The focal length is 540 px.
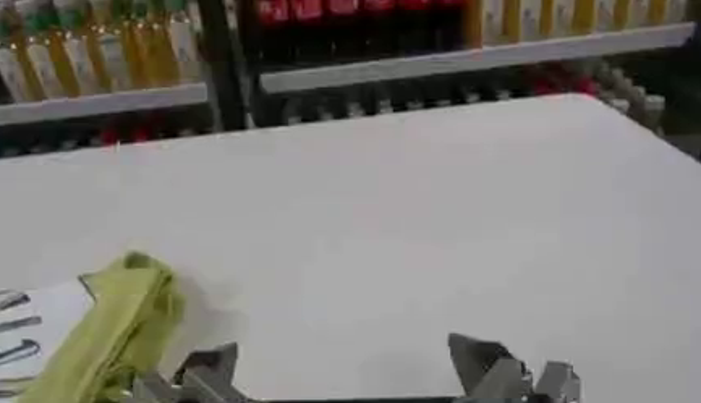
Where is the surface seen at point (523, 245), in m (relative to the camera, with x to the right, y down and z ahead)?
(0.127, 0.033, 0.396)

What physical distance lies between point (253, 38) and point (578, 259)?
0.903 metres

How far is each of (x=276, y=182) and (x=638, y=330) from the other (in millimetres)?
334

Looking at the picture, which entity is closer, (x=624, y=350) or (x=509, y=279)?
(x=624, y=350)

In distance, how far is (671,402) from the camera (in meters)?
0.263

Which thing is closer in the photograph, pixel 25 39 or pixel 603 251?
pixel 603 251

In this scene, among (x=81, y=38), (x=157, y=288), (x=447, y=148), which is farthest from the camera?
(x=81, y=38)

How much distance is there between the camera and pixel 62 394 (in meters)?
0.260

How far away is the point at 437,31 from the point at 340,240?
2.730 ft

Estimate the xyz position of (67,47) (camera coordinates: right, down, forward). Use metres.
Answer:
(-0.574, -0.309, 1.083)

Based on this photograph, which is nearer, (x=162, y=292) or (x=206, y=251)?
(x=162, y=292)

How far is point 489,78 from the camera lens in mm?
1348

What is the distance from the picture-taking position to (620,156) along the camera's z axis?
1.677 feet

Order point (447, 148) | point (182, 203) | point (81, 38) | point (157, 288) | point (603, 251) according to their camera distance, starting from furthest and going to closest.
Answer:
point (81, 38), point (447, 148), point (182, 203), point (603, 251), point (157, 288)

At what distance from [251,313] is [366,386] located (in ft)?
0.330

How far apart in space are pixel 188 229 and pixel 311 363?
20.4 cm

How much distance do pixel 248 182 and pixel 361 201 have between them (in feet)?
0.406

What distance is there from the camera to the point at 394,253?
1.313 feet

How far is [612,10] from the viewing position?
44.49 inches

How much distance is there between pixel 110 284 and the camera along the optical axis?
33.9 cm

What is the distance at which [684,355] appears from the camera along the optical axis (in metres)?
0.290

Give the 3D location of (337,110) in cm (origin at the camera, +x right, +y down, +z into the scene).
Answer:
(-3.3, -21.7, 132.2)

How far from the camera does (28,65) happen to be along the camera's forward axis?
43.24 inches
